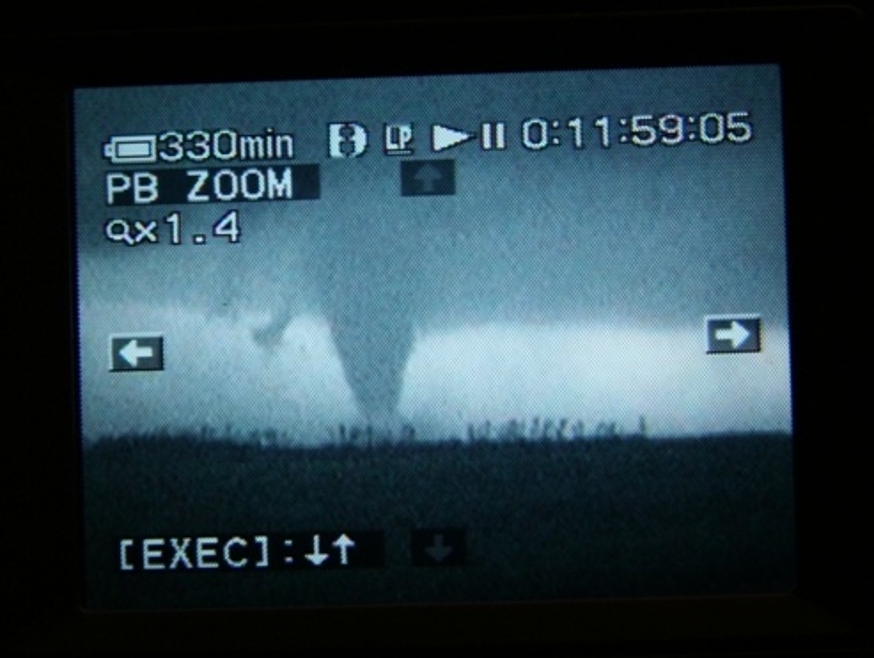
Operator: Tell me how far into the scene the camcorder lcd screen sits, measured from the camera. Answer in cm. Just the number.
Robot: 14.8
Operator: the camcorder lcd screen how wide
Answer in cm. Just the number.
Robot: 5.2
